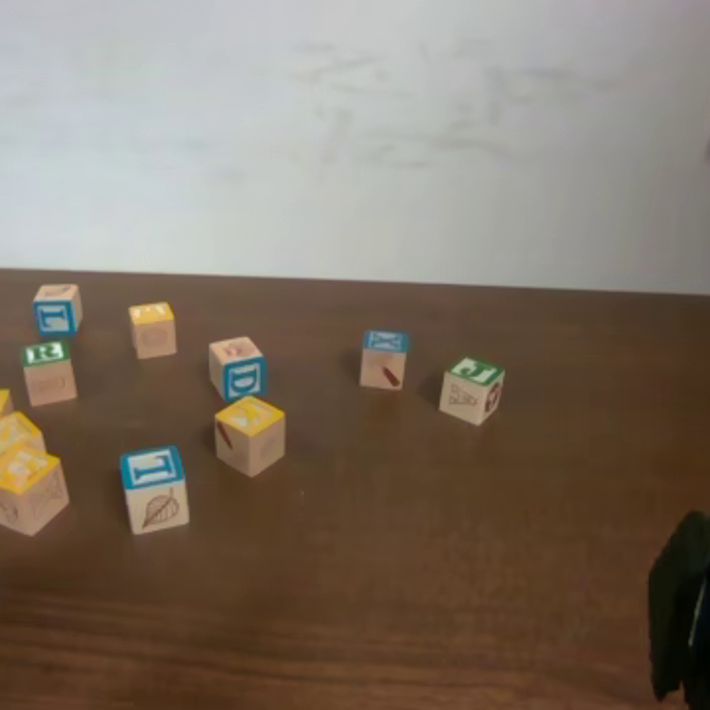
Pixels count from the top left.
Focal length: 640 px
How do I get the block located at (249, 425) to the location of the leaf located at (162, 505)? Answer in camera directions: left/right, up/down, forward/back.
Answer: Left 0.043 m / down 0.038 m / back 0.035 m.
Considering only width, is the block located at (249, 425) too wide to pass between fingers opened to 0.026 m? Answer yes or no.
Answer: Yes.
